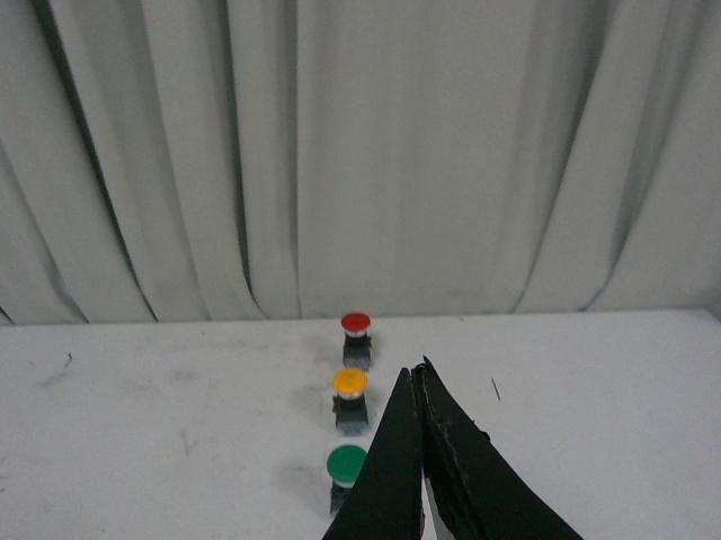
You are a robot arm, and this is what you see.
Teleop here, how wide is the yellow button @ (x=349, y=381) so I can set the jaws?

Approximately 0.03 meters.

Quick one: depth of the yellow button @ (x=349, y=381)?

Approximately 0.48 meters.

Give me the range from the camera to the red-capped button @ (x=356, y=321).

Approximately 0.57 meters.

